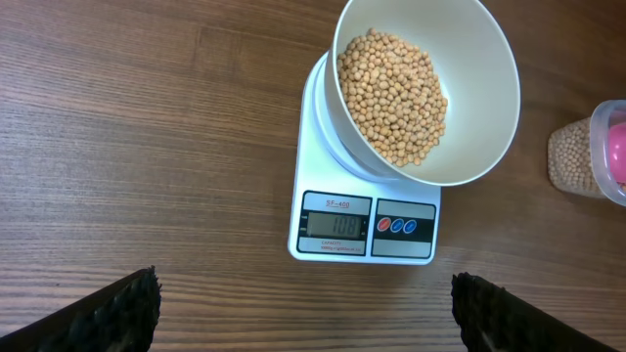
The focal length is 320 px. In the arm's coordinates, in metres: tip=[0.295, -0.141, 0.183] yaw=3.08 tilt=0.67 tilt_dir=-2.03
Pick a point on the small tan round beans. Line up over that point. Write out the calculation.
Small tan round beans: at (391, 98)
Spot straight below the gripper: (248, 246)
Gap right in the picture ≈ 0.112 m
Gap up in the picture ≈ 0.128 m
Picture right, in the arm's axes = (cos(yaw), sin(yaw)) = (cos(3.08), sin(3.08)) = (-0.998, 0.062)
Picture up, in the arm's axes = (-sin(yaw), cos(yaw)) = (-0.062, -0.998)
Move = gap right · picture right + gap up · picture up = 0.112 · (-0.998, 0.062) + 0.128 · (-0.062, -0.998) = (-0.120, -0.121) m
Target = tip + move = (0.295, -0.141) + (-0.120, -0.121) = (0.175, -0.262) m
Distance to move = √((-0.120)² + (-0.121)²) = 0.170 m
Lined up before the move (within 0.02 m)? 0.170 ≥ 0.02, so no
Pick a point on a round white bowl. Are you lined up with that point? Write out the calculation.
Round white bowl: at (479, 89)
Spot straight below the gripper: (248, 246)
Gap right in the picture ≈ 0.196 m
Gap up in the picture ≈ 0.142 m
Picture right, in the arm's axes = (cos(yaw), sin(yaw)) = (cos(3.08), sin(3.08)) = (-0.998, 0.062)
Picture up, in the arm's axes = (-sin(yaw), cos(yaw)) = (-0.062, -0.998)
Move = gap right · picture right + gap up · picture up = 0.196 · (-0.998, 0.062) + 0.142 · (-0.062, -0.998) = (-0.204, -0.130) m
Target = tip + move = (0.295, -0.141) + (-0.204, -0.130) = (0.091, -0.271) m
Distance to move = √((-0.204)² + (-0.130)²) = 0.242 m
Lined up (within 0.02 m)? 0.242 ≥ 0.02, so no
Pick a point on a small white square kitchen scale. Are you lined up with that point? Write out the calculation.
Small white square kitchen scale: at (315, 157)
Spot straight below the gripper: (248, 246)
Gap right in the picture ≈ 0.054 m
Gap up in the picture ≈ 0.078 m
Picture right, in the arm's axes = (cos(yaw), sin(yaw)) = (cos(3.08), sin(3.08)) = (-0.998, 0.062)
Picture up, in the arm's axes = (-sin(yaw), cos(yaw)) = (-0.062, -0.998)
Move = gap right · picture right + gap up · picture up = 0.054 · (-0.998, 0.062) + 0.078 · (-0.062, -0.998) = (-0.059, -0.074) m
Target = tip + move = (0.295, -0.141) + (-0.059, -0.074) = (0.236, -0.215) m
Distance to move = √((-0.059)² + (-0.074)²) = 0.095 m
Lined up (within 0.02 m)? 0.095 ≥ 0.02, so no
